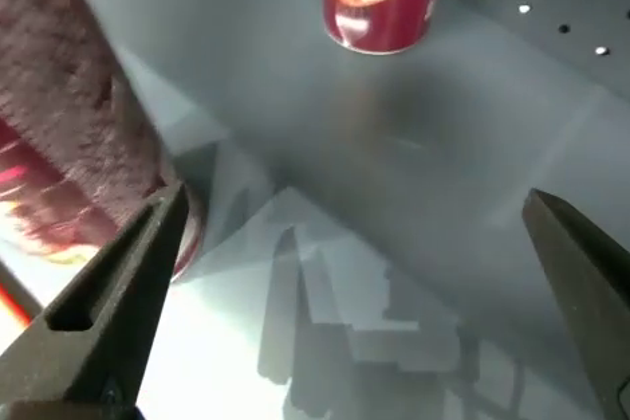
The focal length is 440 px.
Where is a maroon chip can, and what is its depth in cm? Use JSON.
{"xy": [378, 3], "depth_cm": 22.3}
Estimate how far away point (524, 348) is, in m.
0.20
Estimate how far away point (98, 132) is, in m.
0.12
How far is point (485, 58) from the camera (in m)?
0.26
